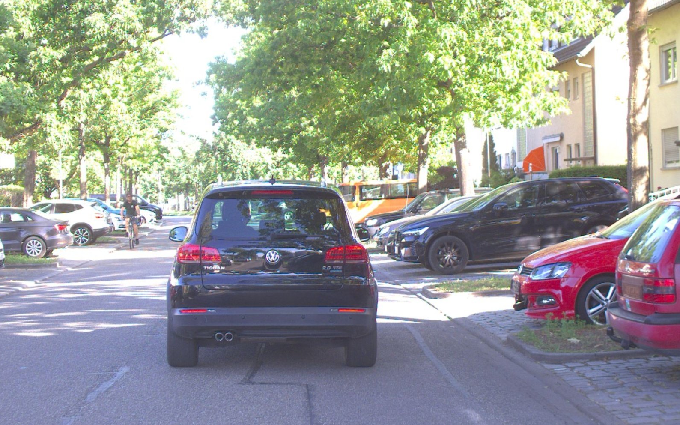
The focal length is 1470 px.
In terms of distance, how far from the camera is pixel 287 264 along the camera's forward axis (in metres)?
11.8

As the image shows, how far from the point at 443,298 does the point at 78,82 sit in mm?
33142

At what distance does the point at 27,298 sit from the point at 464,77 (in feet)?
49.0

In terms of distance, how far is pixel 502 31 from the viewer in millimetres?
40691

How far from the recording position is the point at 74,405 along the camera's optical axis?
37.3 ft

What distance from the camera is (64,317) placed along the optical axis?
2069 centimetres

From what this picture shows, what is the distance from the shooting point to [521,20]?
37216 mm

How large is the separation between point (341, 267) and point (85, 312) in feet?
33.5

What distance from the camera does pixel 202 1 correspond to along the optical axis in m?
41.1

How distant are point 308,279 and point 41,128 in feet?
111

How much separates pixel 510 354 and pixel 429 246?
12.2m

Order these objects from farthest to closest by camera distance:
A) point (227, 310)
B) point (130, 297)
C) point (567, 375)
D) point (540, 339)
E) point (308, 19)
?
point (308, 19), point (130, 297), point (540, 339), point (567, 375), point (227, 310)

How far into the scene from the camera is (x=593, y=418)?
10.8 metres

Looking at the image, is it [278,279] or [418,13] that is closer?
[278,279]

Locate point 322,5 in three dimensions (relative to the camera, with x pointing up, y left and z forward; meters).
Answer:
(5.73, 0.48, 40.87)

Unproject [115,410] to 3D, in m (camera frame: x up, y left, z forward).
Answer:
(-1.47, 1.68, 10.96)

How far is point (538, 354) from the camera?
13948 mm

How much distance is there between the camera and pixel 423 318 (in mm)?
19003

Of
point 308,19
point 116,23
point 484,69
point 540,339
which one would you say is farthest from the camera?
point 308,19

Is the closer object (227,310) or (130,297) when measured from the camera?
(227,310)

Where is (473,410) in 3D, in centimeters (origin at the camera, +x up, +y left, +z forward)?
(-147, -100, 1100)

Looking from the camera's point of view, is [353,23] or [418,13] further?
[353,23]

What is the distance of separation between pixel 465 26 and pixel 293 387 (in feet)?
84.1
